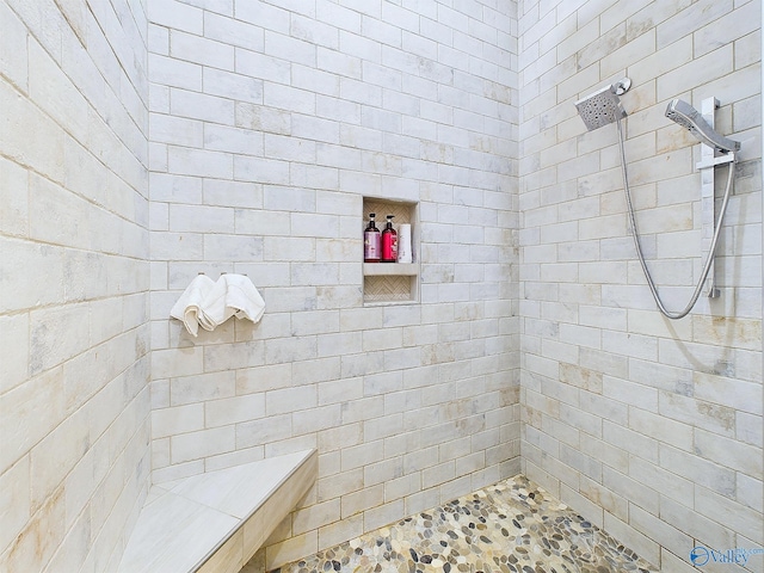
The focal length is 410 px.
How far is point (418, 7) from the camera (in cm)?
169.9
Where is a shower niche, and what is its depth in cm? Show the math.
Pixel: (392, 272)
Edges: (390, 303), (392, 199)
Span in pixels = √((392 − 390)² + (303 − 199)²) = 104 px
True span ≈ 43.8 cm
Distance = focal length × true span / span in pixels = 410 × 43.8 / 104 = 172.7 cm
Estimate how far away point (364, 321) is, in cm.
160.5
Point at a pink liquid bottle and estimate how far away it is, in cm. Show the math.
Pixel: (371, 241)
Edges: (371, 213), (371, 262)
Span in pixels = 262 − 213 = 49 px
True span ≈ 19.5 cm
Distance = focal length × true span / span in pixels = 410 × 19.5 / 49 = 163.2 cm
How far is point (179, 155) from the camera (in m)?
1.31
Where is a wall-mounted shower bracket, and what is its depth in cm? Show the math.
Pixel: (709, 191)
Edges: (709, 98), (709, 296)
Span in pixels = 296 − 98 = 198 px
True span ≈ 60.4 cm
Distance = focal length × true span / span in pixels = 410 × 60.4 / 198 = 125.1 cm
